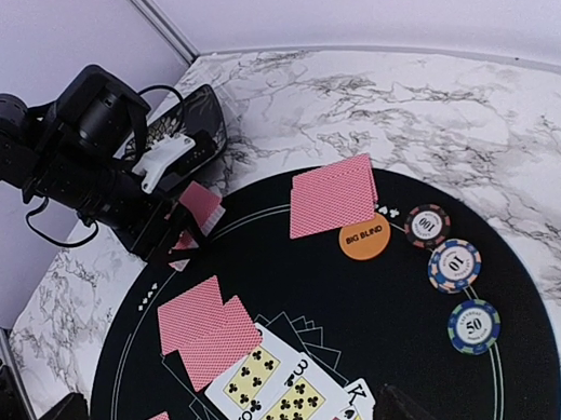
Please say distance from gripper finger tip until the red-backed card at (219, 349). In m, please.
Around 0.269m to the red-backed card at (219, 349).

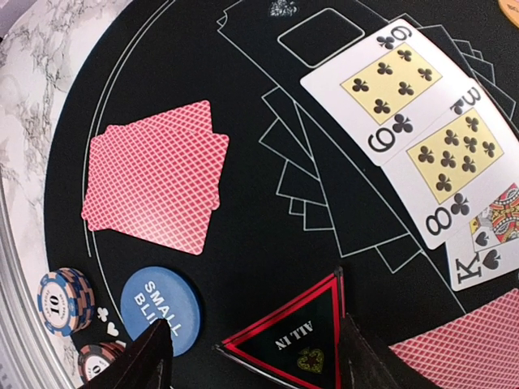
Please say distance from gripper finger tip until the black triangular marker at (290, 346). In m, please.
Around 0.029m to the black triangular marker at (290, 346).

